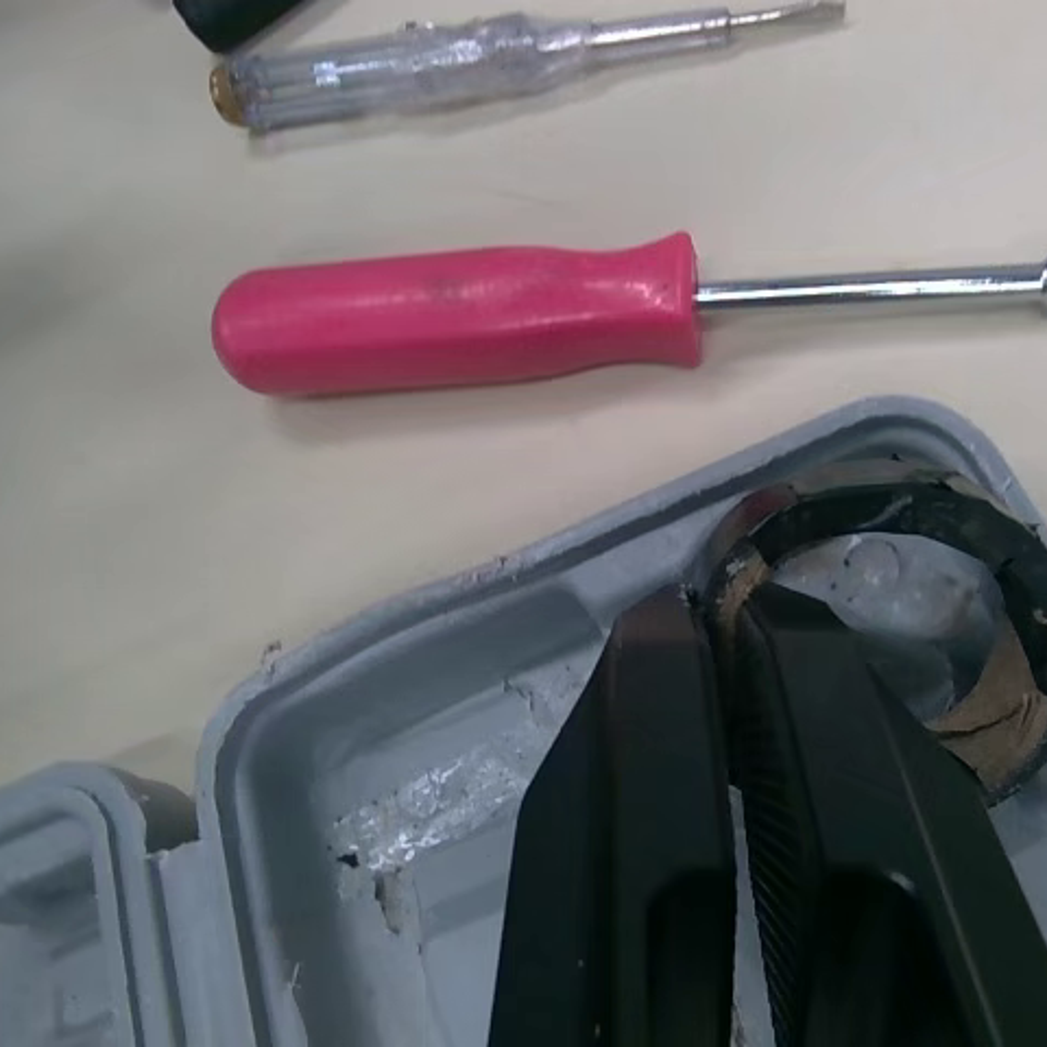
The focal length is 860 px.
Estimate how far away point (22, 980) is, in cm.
13.6
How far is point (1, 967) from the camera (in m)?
0.138
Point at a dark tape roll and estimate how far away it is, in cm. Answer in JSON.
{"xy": [1006, 725], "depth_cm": 9.9}
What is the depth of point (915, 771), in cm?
6.6
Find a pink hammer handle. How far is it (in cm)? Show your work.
Position in the image: (498, 315)
Edge pixels: (215, 338), (693, 299)
Span in pixels = sqrt((693 - 215)^2 + (338 - 299)^2) = 480 px
Actual span ≈ 8.8 cm
Depth = focal length * actual span / span in pixels = 860 * 8.8 / 480 = 15.8 cm
